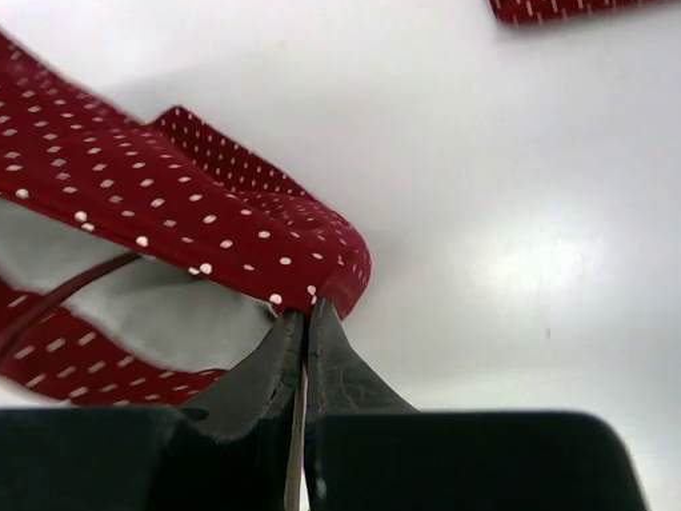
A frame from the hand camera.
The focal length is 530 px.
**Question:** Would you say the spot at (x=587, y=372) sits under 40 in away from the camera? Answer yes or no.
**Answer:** yes

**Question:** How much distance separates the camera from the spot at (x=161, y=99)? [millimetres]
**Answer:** Looks like 458 mm.

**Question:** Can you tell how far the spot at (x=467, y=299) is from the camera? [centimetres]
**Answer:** Roughly 39 cm from the viewpoint.

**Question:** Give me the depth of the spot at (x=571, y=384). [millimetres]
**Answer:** Estimated at 366 mm.

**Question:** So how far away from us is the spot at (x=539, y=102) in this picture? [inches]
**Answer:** Depth: 16 in.

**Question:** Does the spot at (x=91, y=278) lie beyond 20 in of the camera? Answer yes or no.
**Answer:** no

